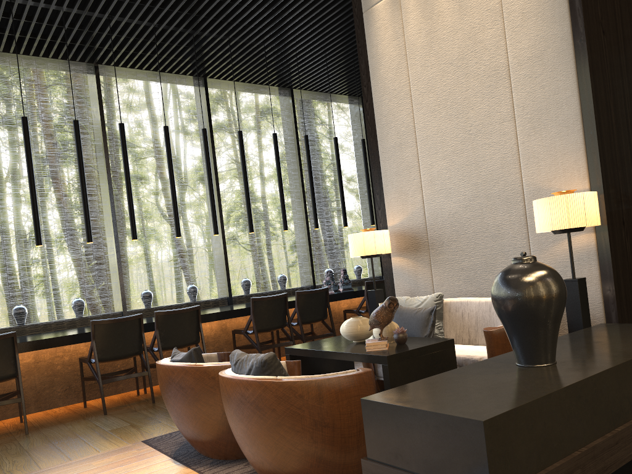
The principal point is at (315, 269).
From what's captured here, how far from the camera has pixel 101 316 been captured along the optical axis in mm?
6788

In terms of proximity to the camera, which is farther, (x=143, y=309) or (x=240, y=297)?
(x=240, y=297)

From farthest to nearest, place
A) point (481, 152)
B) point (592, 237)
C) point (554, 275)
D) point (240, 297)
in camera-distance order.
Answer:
1. point (240, 297)
2. point (481, 152)
3. point (592, 237)
4. point (554, 275)

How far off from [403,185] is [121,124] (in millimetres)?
3122

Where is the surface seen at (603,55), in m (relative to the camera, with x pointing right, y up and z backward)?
(1.91, 1.42, -3.64)

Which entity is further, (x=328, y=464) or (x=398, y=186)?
(x=398, y=186)

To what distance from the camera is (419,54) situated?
15.2 feet

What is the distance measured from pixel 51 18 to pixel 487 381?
6.26 metres

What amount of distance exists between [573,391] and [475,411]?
46 centimetres

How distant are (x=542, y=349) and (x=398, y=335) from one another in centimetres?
115

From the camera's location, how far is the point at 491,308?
13.0 feet

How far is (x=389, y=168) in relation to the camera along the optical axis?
5.05 metres

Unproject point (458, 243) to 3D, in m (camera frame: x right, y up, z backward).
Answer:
(1.17, 0.21, -4.50)

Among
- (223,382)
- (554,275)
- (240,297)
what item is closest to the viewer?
(554,275)

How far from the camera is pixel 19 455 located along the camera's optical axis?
12.4ft

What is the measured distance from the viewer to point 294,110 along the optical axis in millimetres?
8679

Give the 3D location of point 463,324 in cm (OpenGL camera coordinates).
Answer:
(112, -42, -415)

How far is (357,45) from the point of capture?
5203 millimetres

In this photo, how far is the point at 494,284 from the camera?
2.40 m

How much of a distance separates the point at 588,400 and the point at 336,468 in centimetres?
107

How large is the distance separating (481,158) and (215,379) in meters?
2.65

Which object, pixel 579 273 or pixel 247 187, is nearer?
pixel 579 273

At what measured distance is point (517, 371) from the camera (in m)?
2.29
